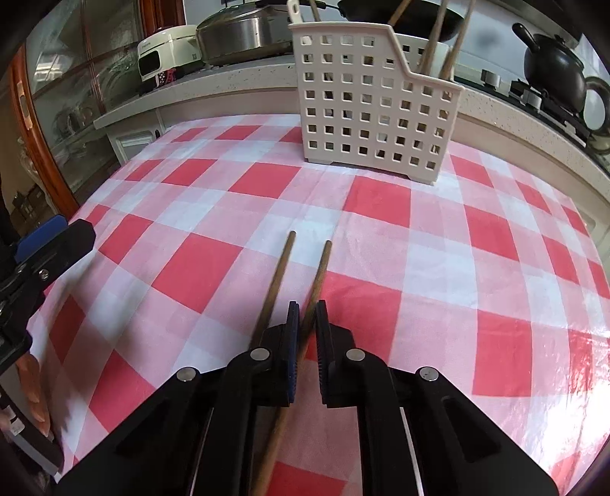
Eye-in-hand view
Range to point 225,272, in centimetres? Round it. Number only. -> 15
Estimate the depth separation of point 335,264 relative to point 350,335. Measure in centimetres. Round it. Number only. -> 5
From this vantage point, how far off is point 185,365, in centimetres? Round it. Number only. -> 11
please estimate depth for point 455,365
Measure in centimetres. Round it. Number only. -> 10
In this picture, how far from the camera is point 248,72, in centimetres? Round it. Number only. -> 29
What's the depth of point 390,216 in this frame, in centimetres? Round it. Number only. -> 18
